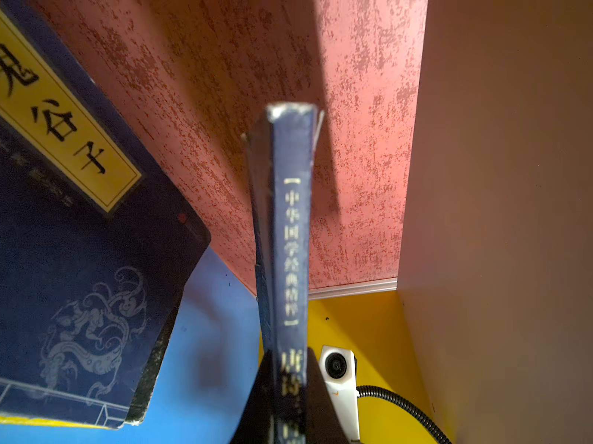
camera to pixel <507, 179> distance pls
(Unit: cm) That's 11 centimeters.
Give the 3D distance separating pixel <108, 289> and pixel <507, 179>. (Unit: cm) It comes to 21 centimeters.
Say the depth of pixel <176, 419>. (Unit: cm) 23 centimeters.
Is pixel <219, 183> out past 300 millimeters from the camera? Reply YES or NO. YES.
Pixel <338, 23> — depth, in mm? Close to 269 millimeters.
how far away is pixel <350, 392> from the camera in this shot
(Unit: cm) The depth is 24 centimeters.
